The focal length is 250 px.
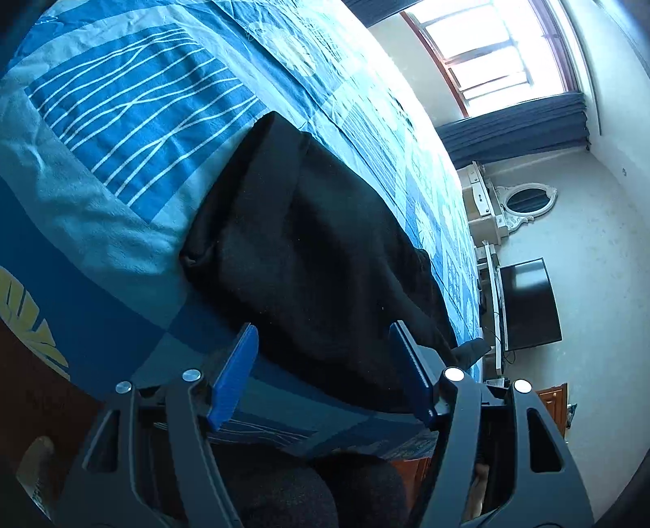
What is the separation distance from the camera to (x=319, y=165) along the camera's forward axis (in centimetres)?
18.5

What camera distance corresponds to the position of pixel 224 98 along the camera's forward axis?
15.4cm

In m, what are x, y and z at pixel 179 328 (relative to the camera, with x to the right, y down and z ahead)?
(-0.077, 0.035, 0.114)

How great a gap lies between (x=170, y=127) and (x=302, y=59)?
0.27 metres

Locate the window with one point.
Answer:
[508,57]

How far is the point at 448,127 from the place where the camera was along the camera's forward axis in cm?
244.8

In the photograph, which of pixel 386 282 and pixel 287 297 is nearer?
pixel 287 297

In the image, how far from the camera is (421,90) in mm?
2315

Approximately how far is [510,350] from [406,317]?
1.94 m

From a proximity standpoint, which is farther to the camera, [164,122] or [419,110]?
[419,110]

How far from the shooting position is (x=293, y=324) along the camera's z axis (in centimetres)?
13.9

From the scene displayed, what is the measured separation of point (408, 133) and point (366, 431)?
0.73 metres

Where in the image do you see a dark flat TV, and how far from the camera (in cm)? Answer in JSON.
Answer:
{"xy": [528, 303], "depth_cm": 154.6}

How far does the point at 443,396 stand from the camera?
6.8 cm

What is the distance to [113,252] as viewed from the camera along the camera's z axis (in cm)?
8.9

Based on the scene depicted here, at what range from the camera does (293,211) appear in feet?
0.52

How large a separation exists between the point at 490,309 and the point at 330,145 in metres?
2.21

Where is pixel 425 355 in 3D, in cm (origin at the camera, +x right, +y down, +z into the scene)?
(4.0, 3.6, 8.8)
